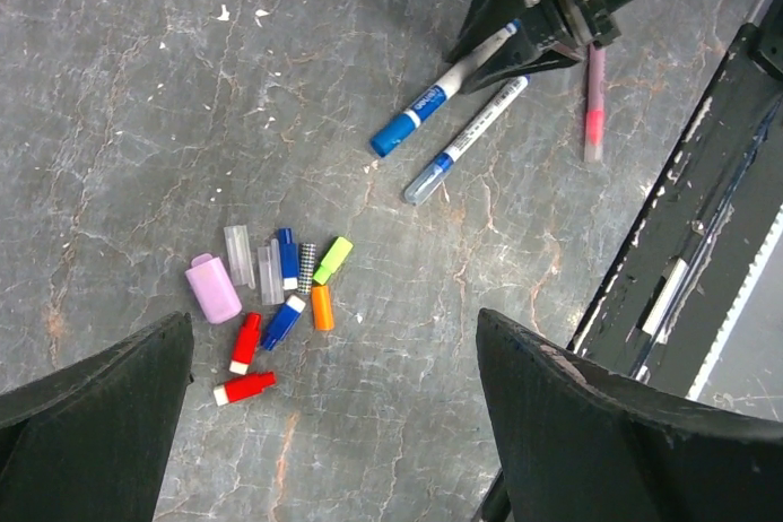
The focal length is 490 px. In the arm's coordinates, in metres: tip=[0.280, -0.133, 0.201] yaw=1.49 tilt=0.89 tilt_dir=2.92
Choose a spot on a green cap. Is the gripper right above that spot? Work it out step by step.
Green cap: at (342, 246)
Going straight down, the gripper lands at: (289, 288)
Gap right in the image: about 0.037 m
Gap up in the image: about 0.027 m
Image right, in the arm's axes = (cos(yaw), sin(yaw)) = (cos(1.49), sin(1.49)) = (0.081, 0.997)
Image up, in the arm's axes = (-sin(yaw), cos(yaw)) = (-0.997, 0.081)
Move = gap right * image right + gap up * image up = 0.037 * (0.081, 0.997) + 0.027 * (-0.997, 0.081) = (-0.024, 0.039) m
Target = tip + move = (0.280, -0.133) + (-0.024, 0.039) = (0.256, -0.094) m
Length of the move = sqrt((-0.024)^2 + 0.039^2) = 0.046 m
Lined up (within 0.02 m)? 0.046 >= 0.02, so no
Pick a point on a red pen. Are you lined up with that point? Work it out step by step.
Red pen: at (249, 335)
Going straight down, the gripper lands at: (289, 288)
Gap right in the image: about -0.027 m
Gap up in the image: about -0.030 m
Image right, in the arm's axes = (cos(yaw), sin(yaw)) = (cos(1.49), sin(1.49)) = (0.081, 0.997)
Image up, in the arm's axes = (-sin(yaw), cos(yaw)) = (-0.997, 0.081)
Move = gap right * image right + gap up * image up = -0.027 * (0.081, 0.997) + (-0.030) * (-0.997, 0.081) = (0.028, -0.029) m
Target = tip + move = (0.280, -0.133) + (0.028, -0.029) = (0.308, -0.162) m
Length of the move = sqrt(0.028^2 + (-0.029)^2) = 0.040 m
Lined up (within 0.02 m)? 0.040 >= 0.02, so no
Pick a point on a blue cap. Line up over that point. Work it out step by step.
Blue cap: at (399, 129)
Going straight down, the gripper lands at: (289, 288)
Gap right in the image: about 0.077 m
Gap up in the image: about 0.109 m
Image right, in the arm's axes = (cos(yaw), sin(yaw)) = (cos(1.49), sin(1.49)) = (0.081, 0.997)
Image up, in the arm's axes = (-sin(yaw), cos(yaw)) = (-0.997, 0.081)
Move = gap right * image right + gap up * image up = 0.077 * (0.081, 0.997) + 0.109 * (-0.997, 0.081) = (-0.102, 0.086) m
Target = tip + move = (0.280, -0.133) + (-0.102, 0.086) = (0.178, -0.047) m
Length of the move = sqrt((-0.102)^2 + 0.086^2) = 0.133 m
Already lined up (within 0.02 m)? 0.133 >= 0.02, so no
